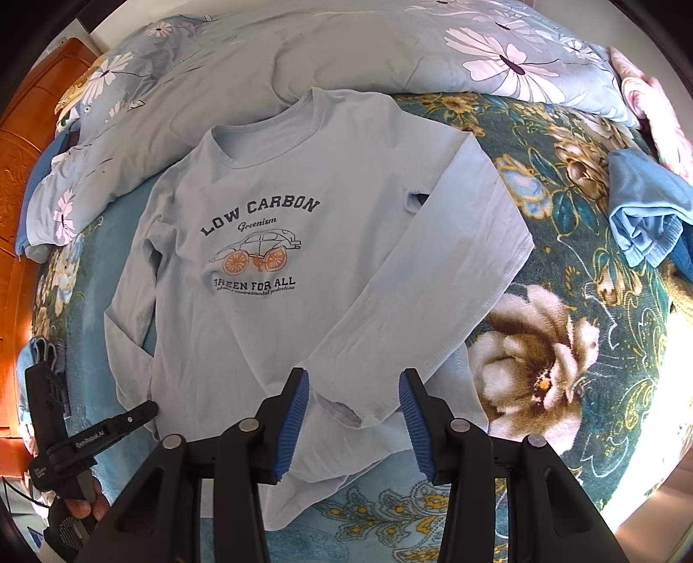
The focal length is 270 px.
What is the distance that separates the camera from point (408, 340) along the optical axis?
212mm

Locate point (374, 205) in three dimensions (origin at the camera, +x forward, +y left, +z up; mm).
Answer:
(253, -25, 95)

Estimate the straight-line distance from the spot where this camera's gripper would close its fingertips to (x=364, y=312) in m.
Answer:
0.105

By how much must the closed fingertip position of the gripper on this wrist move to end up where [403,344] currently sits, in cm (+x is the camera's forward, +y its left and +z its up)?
(8.3, -4.3, 0.0)

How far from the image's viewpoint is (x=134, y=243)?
30.3 centimetres

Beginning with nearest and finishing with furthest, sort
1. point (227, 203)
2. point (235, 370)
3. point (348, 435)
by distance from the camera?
point (348, 435) → point (235, 370) → point (227, 203)

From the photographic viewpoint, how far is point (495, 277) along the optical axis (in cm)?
21.1

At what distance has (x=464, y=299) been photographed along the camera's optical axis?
0.702 ft

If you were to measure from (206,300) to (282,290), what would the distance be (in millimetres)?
92

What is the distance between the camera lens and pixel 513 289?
217 mm

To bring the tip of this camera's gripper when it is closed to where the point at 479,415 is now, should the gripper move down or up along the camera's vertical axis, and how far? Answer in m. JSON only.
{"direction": "down", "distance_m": 0.052}

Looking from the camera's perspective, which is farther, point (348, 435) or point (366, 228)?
point (366, 228)

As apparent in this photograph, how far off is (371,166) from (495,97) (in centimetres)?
26.4

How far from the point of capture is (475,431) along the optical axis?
0.226 ft

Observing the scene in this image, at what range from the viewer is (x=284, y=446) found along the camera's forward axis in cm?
7.4

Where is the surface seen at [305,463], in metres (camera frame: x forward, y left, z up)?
(0.179, 0.034, -0.127)

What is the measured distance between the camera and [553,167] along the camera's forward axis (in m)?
0.239

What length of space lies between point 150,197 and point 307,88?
28.5 centimetres

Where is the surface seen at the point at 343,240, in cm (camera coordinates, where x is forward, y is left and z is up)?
(24.9, 0.5, 5.7)

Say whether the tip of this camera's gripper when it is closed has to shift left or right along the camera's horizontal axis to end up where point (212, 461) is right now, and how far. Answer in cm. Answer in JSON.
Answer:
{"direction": "left", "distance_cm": 4.2}

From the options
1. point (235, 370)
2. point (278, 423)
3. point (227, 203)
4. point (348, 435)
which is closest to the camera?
point (278, 423)

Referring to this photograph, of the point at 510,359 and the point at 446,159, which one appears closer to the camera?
the point at 510,359

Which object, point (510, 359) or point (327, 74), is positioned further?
point (327, 74)

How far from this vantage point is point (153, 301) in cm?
27.4

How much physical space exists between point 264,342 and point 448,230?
0.667 ft

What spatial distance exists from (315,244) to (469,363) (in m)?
0.179

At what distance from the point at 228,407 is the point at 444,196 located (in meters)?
0.300
